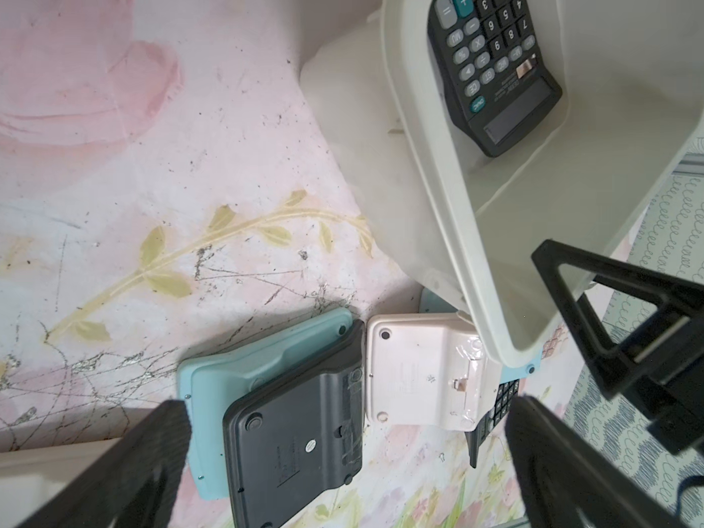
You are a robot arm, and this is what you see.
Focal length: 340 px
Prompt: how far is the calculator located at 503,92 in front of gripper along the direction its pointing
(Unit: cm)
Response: about 27.0 cm

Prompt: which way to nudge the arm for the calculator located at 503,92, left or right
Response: right

